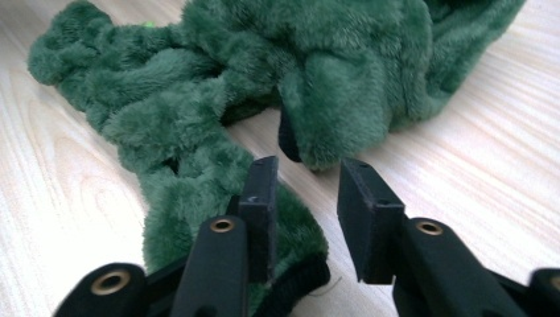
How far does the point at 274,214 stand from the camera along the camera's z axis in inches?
2.99

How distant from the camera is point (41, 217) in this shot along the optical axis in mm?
148

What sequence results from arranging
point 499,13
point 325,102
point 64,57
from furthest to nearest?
point 64,57, point 499,13, point 325,102

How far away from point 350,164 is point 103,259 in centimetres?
12.4

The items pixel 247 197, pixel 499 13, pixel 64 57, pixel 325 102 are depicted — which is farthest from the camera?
pixel 64 57

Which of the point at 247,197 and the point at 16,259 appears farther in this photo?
the point at 16,259

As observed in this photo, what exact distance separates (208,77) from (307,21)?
6.1cm

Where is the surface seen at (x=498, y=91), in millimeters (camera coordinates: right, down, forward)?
(136, -41, 177)

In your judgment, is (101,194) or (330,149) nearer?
(330,149)

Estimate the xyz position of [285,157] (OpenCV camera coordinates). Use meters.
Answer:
(0.004, 0.000, 0.160)

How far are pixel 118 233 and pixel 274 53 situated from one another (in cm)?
11.9

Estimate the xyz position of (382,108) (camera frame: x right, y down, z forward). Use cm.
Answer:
(4.6, -2.2, 12.8)

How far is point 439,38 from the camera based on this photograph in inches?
6.16

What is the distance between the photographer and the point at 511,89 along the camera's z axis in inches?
7.01

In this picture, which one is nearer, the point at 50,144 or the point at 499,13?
the point at 499,13

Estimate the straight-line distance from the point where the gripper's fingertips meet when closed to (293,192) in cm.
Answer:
3.9

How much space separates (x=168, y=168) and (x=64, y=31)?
0.119 metres

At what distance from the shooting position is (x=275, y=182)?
8.3 cm

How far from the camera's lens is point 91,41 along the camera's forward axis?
169mm

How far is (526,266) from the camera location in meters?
0.127

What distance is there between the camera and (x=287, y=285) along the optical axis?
0.335ft

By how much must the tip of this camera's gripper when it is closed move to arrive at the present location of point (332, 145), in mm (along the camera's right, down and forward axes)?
(14, -12, 14)

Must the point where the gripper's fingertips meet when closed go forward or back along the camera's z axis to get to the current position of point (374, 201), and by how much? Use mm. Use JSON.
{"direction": "back", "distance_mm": 41}

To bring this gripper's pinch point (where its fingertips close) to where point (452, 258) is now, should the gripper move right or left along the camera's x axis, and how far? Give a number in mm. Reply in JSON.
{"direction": "right", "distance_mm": 25}

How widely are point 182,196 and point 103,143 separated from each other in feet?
0.268

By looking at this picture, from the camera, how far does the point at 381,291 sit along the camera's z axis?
0.124 metres

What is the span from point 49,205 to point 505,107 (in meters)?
0.264
